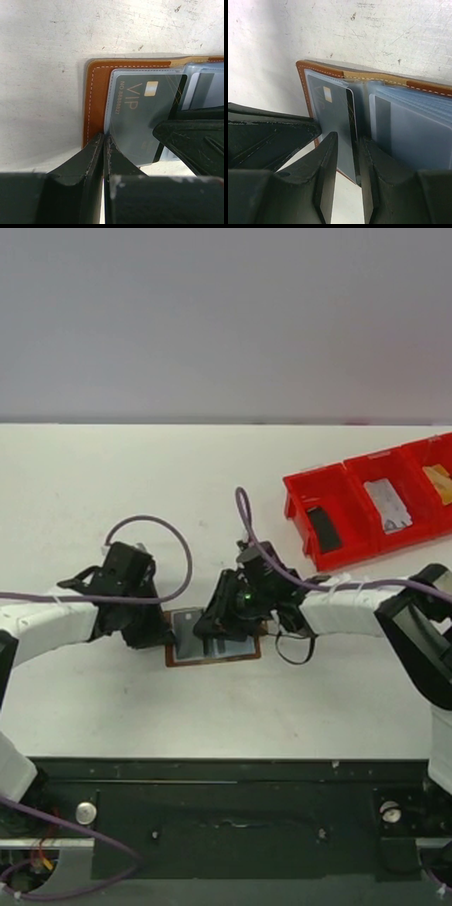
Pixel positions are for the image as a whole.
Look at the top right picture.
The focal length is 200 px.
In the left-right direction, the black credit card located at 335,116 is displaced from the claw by 0.9 cm left.
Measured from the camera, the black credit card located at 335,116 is 15.3 cm away.
